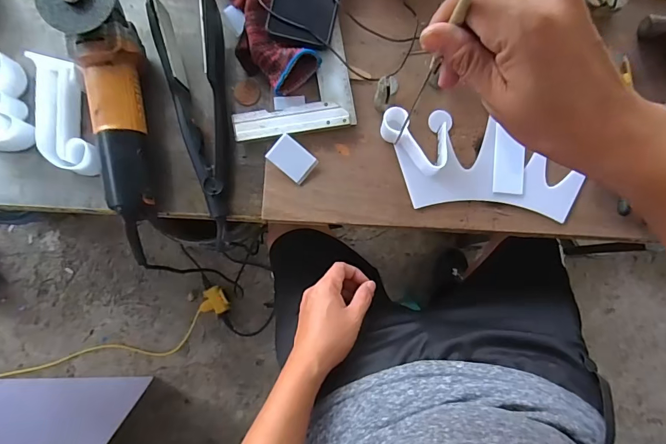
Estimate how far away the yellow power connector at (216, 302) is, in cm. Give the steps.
Edges: (199, 305), (230, 305)
True span ≈ 8.9 cm
Apparent span = 230 − 199 = 31 px
Focal length ≈ 410 px
Distance from the camera = focal length × true span ÷ apparent span = 410 × 8.9 ÷ 31 = 117.7 cm
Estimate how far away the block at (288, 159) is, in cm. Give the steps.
Edges: (273, 144), (310, 174)
True span ≈ 5.9 cm
Apparent span = √((310 − 273)² + (174 − 144)²) = 48 px
Distance from the camera = focal length × true span ÷ apparent span = 410 × 5.9 ÷ 48 = 50.4 cm
